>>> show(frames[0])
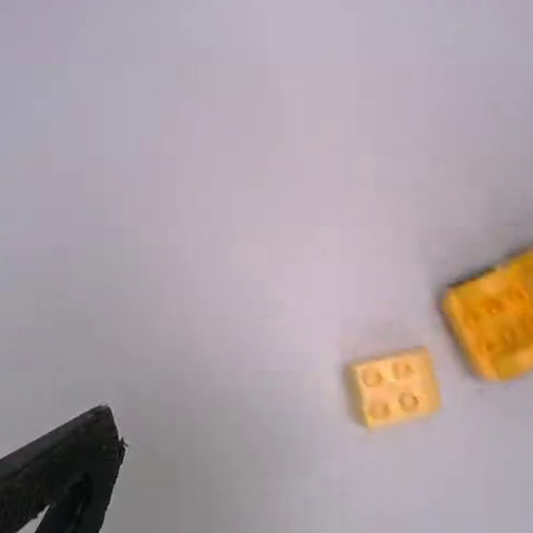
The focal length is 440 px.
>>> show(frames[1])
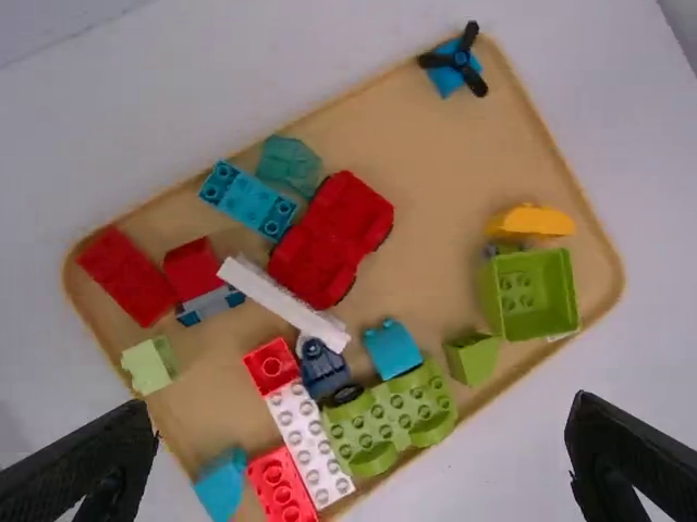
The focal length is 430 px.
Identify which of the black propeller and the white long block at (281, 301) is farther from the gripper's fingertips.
the black propeller
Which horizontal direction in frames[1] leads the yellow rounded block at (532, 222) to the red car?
left
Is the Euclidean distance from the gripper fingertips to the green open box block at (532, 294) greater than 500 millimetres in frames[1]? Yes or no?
no
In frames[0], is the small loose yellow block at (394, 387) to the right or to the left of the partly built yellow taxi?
left
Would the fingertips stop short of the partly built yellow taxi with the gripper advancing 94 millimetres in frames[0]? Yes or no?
yes
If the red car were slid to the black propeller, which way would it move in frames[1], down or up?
up
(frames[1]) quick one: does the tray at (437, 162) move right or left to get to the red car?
left
